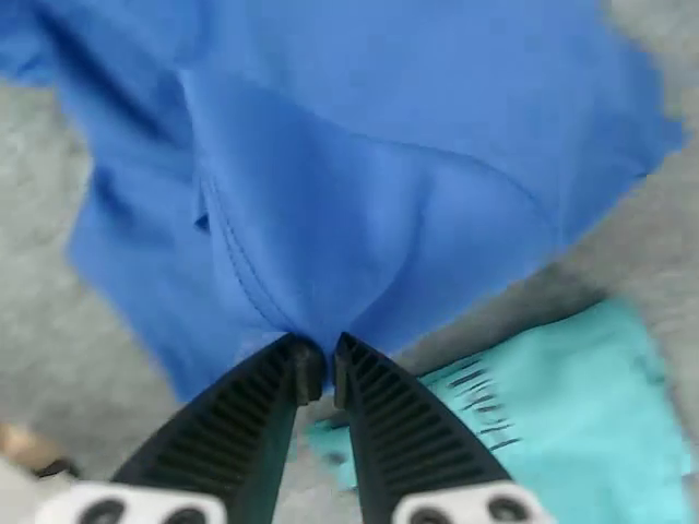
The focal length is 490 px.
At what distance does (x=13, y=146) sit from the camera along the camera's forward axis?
19.8cm

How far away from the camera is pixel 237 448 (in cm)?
8.9

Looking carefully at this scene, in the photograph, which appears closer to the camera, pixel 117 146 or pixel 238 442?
pixel 238 442

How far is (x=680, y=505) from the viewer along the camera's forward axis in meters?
0.253

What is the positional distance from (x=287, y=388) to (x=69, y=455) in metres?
0.209

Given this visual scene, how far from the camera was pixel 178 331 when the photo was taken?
8.57 inches

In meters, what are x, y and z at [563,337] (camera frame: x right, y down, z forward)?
(0.091, 0.034, 0.221)

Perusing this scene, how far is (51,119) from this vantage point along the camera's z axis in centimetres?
19.6

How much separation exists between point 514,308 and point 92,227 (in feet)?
0.641

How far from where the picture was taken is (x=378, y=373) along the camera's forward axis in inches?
4.55

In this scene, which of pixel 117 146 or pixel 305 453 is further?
pixel 305 453

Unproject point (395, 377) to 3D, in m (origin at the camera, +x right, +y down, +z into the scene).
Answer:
(0.008, 0.026, 0.112)

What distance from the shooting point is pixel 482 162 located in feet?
0.666

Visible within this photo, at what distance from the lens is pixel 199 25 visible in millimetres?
176

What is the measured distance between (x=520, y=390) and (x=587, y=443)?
4.8 cm

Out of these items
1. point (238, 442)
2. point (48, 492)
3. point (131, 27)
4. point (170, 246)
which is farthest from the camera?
point (48, 492)

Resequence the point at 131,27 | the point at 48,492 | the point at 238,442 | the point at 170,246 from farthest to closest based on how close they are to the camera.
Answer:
the point at 48,492 → the point at 170,246 → the point at 131,27 → the point at 238,442

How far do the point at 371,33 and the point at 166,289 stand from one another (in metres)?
0.133

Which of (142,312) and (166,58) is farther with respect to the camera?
(142,312)

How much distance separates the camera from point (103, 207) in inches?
7.87

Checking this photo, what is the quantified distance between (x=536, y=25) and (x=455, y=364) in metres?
0.152

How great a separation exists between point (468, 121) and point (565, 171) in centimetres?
4.7

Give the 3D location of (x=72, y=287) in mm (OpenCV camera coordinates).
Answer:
(-129, 11, 222)
